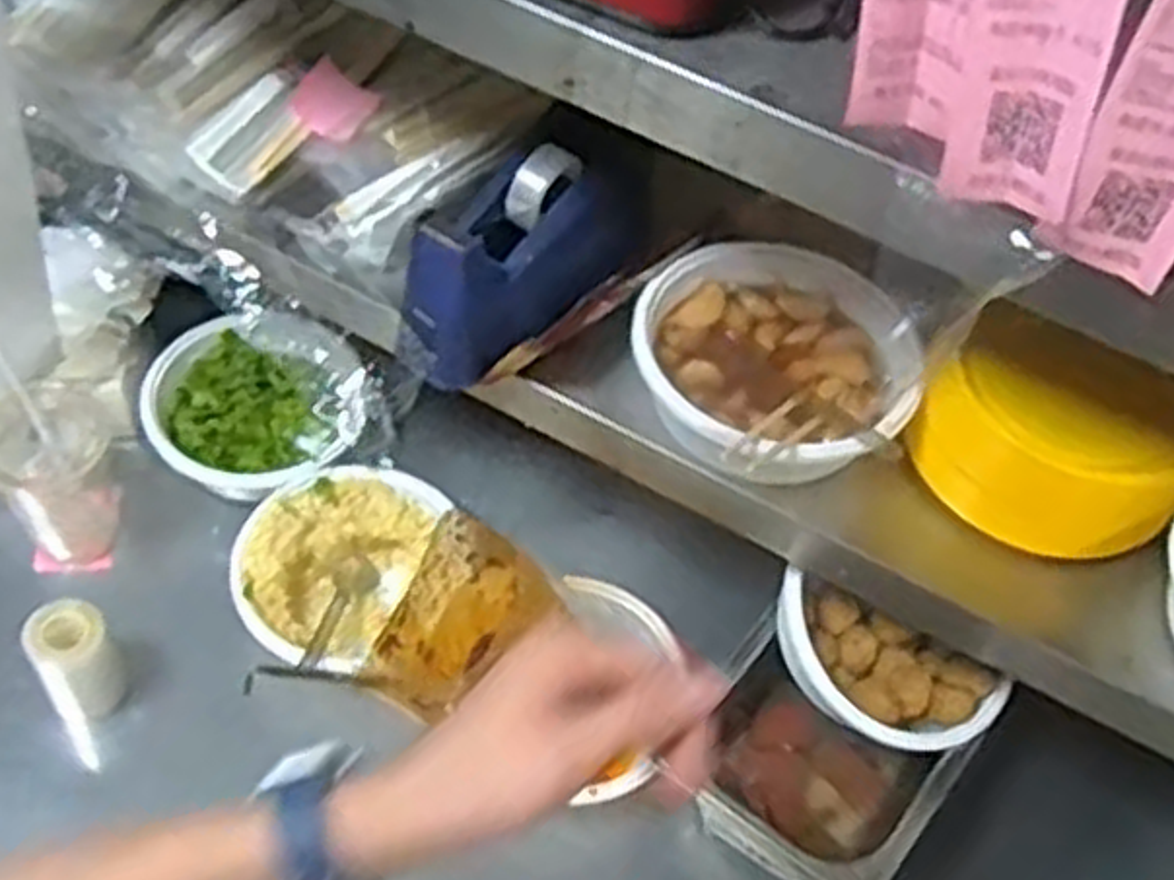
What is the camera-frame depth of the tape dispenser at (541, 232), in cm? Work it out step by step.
Edges: (403, 353), (639, 151)
Real size across the line of sight ≈ 18.9 cm
Size in pixels = √((639 − 403)² + (353 − 151)²) = 311 px
Focal length ≈ 1300 px
Depth = focal length × real size ÷ size in pixels = 1300 × 18.9 ÷ 311 = 79.0 cm
